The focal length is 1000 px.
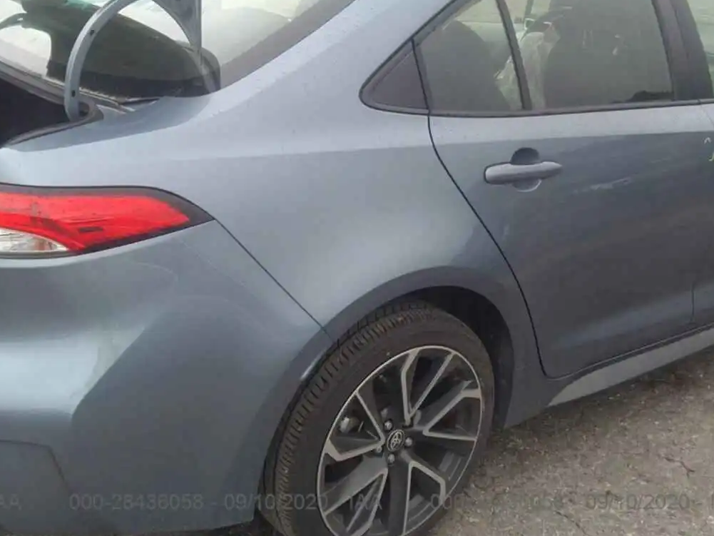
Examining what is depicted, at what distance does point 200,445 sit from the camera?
2.23 metres

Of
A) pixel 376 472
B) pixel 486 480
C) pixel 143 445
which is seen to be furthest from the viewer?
pixel 486 480

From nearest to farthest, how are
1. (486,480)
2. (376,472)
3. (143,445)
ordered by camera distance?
1. (143,445)
2. (376,472)
3. (486,480)

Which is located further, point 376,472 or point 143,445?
point 376,472

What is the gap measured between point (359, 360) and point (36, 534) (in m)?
0.80

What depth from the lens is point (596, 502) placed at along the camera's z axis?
2.97 m

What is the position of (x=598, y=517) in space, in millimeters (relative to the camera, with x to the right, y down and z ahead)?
(707, 730, 2909)

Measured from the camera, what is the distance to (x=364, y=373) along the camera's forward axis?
2.40 m

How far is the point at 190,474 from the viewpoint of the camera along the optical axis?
225cm

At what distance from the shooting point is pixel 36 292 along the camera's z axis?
2.08 metres

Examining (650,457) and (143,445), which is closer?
(143,445)

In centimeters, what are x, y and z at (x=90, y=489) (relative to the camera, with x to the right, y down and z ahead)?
(-56, 47, 218)

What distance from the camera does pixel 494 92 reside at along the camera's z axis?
2.66m

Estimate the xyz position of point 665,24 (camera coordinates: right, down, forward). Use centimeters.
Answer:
(97, -77, 308)

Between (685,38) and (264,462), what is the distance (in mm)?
1875

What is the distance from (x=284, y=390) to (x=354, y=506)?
50 centimetres

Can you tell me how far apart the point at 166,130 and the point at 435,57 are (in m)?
0.77

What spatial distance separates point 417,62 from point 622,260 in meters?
0.89

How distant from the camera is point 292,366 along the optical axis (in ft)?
7.38

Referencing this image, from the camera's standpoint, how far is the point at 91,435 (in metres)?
2.11

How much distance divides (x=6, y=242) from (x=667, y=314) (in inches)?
79.4

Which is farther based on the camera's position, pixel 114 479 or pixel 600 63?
pixel 600 63

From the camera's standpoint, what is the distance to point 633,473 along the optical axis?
311 cm
